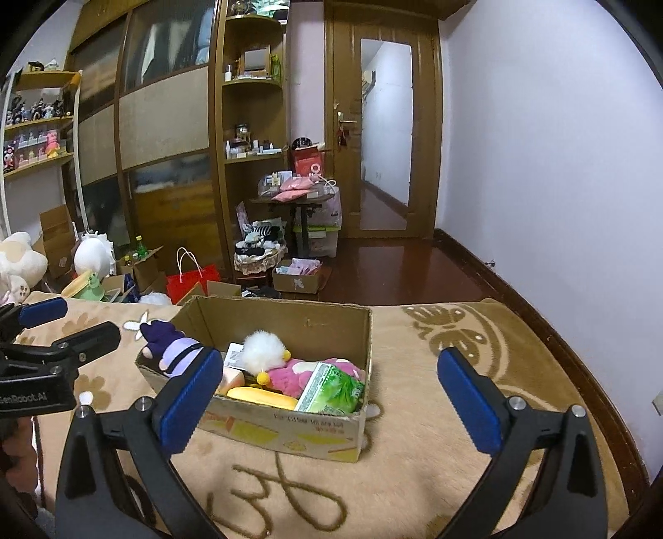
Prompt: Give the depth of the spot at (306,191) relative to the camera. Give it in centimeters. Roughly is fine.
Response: 112 centimeters

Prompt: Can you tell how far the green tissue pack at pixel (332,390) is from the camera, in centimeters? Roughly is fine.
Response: 22 centimeters

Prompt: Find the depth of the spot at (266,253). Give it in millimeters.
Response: 1300 millimeters

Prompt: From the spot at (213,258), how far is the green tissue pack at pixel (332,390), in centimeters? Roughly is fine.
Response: 142 centimeters

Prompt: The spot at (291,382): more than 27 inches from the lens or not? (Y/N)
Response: N

